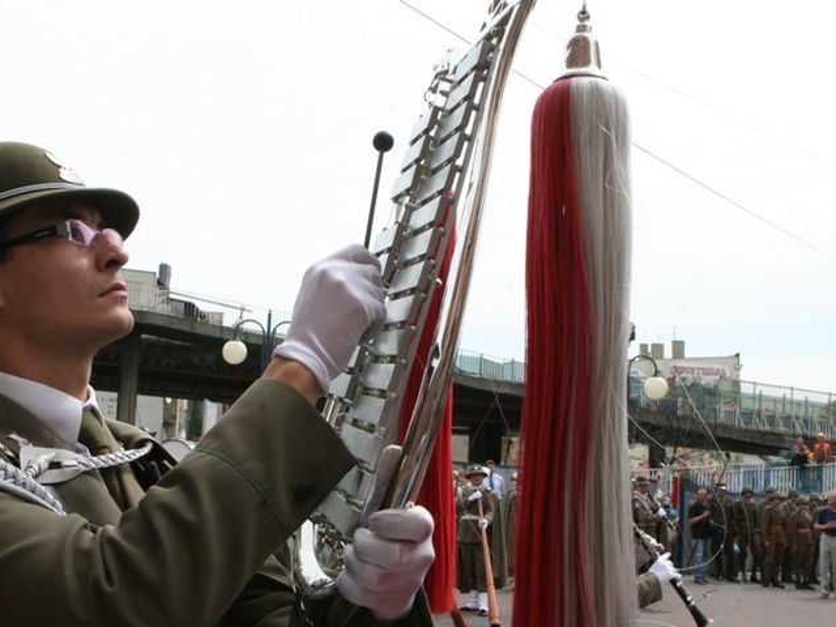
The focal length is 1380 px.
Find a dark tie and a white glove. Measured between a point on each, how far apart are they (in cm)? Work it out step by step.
Dark tie: at (110, 474), depth ~ 160.6 cm
White glove: at (335, 312), depth ~ 132.9 cm
Gap in the image plane ~ 32.2 cm
Depth gap = 160.6 - 132.9 = 27.7 cm
Straight-line distance = sqrt(gap in the image plane**2 + depth gap**2) = sqrt(32.2**2 + 27.7**2) = 42.5 cm
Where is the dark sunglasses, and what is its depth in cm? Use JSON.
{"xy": [60, 231], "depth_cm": 156.6}
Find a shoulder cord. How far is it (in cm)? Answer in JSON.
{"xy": [41, 459], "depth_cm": 146.3}
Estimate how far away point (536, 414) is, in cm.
167.2
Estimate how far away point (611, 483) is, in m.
1.620
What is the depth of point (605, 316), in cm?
164.5
